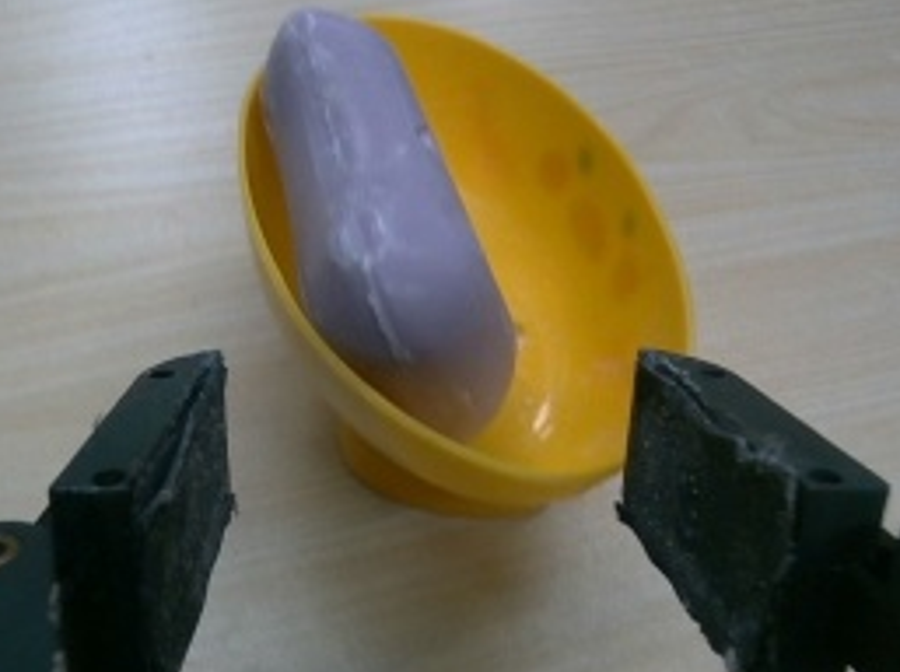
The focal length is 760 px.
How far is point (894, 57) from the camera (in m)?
0.313
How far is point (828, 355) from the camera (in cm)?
20.2
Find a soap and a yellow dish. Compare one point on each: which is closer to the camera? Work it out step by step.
Soap: pixel (400, 295), depth ~ 11.4 cm
Yellow dish: pixel (565, 218), depth ~ 16.6 cm
Depths: 11.4 < 16.6
Closer: soap
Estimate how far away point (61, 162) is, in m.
0.225
